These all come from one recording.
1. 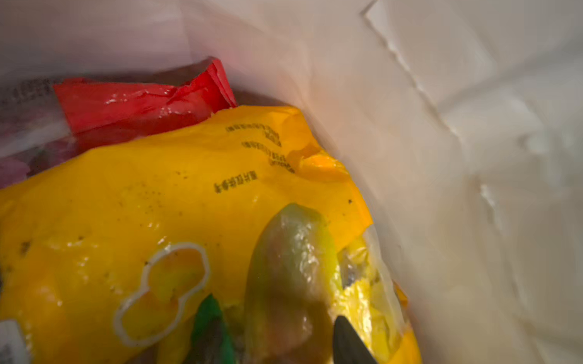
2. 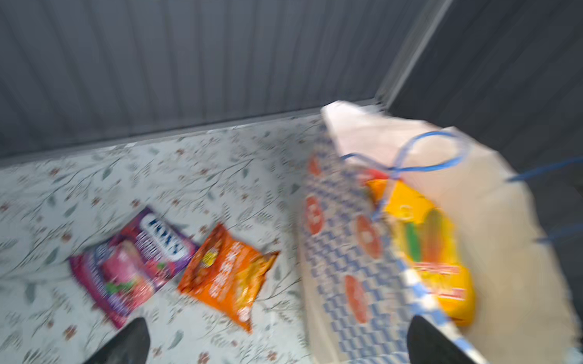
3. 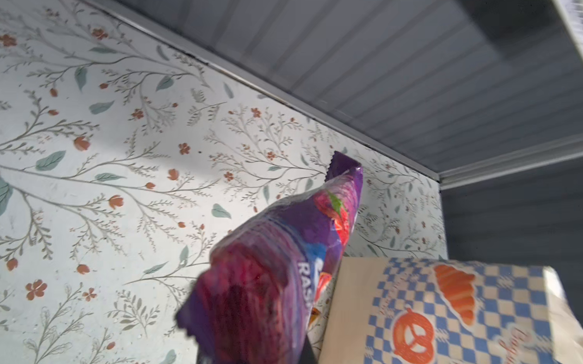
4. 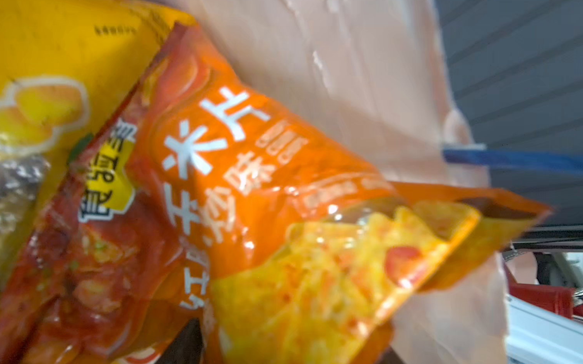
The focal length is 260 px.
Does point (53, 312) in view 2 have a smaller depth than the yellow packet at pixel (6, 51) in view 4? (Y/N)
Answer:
N
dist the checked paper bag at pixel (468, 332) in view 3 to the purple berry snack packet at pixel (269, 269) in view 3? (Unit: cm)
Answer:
29.9 cm
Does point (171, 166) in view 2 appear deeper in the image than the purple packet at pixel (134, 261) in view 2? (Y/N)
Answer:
Y
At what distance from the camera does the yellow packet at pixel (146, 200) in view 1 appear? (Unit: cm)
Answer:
8.1 cm
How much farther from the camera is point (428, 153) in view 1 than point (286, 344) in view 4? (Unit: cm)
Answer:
2.6 cm
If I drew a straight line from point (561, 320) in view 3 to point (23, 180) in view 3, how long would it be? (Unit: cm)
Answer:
52.8 cm
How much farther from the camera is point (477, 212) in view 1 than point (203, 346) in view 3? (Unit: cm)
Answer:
2.1 cm
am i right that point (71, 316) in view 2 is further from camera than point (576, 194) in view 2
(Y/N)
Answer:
N
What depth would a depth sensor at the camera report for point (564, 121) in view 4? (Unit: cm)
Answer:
38.3 cm
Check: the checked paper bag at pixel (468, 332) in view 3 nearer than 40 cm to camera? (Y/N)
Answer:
Y
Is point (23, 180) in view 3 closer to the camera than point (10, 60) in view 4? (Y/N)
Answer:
N
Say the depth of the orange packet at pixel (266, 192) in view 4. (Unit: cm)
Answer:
7.1 cm
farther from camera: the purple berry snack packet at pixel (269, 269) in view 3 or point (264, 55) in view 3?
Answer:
Point (264, 55) in view 3
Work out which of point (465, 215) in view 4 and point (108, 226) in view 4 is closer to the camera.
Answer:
Point (465, 215) in view 4
